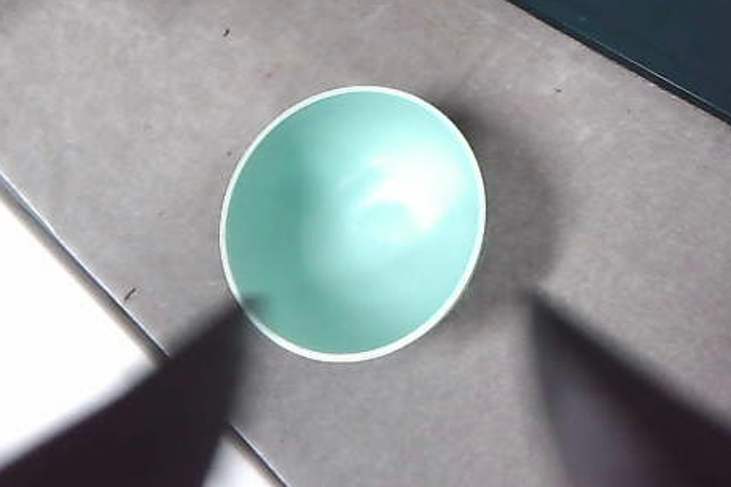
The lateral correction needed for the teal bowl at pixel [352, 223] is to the left.
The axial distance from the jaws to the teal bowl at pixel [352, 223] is 21.8 centimeters.
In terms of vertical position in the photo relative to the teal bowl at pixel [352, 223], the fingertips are further down.
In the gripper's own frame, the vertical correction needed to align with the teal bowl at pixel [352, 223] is 9.7 centimeters down.
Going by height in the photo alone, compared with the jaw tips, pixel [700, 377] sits lower.
